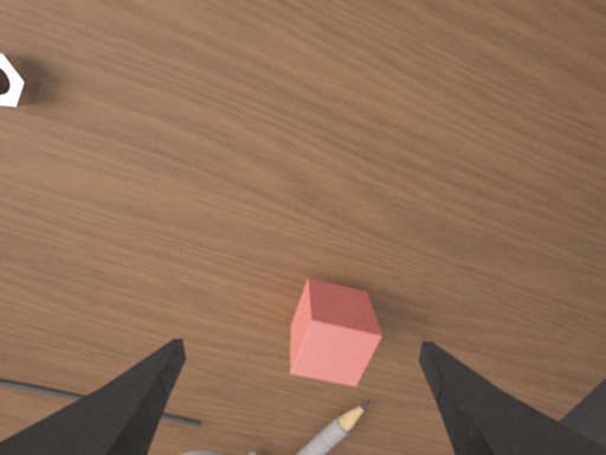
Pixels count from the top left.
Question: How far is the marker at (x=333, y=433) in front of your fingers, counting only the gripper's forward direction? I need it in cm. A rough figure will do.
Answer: 11 cm.

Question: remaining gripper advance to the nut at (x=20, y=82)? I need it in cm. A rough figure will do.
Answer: 10 cm.

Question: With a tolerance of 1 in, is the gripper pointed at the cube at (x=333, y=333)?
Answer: Nope.

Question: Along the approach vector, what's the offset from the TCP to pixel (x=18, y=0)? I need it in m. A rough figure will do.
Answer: 0.11 m.

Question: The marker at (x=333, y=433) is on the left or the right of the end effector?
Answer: Right.

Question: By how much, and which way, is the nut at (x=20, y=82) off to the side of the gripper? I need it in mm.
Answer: Left by 155 mm.

